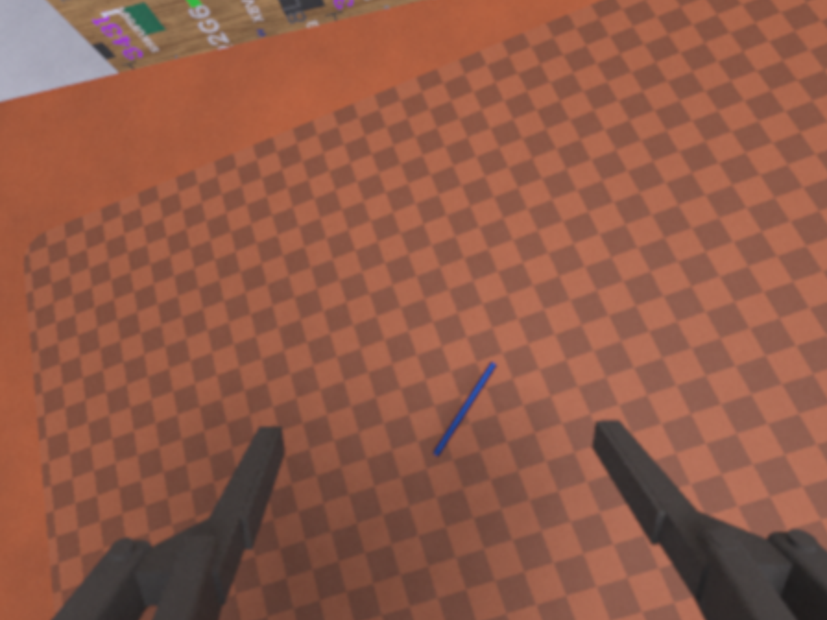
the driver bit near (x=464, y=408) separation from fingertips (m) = 0.08
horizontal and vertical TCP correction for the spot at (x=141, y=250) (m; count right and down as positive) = (-0.16, -0.02)
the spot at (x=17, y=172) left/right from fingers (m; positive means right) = -0.26
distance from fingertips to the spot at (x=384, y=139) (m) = 0.19
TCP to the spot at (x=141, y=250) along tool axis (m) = 0.15
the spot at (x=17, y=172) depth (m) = 0.31
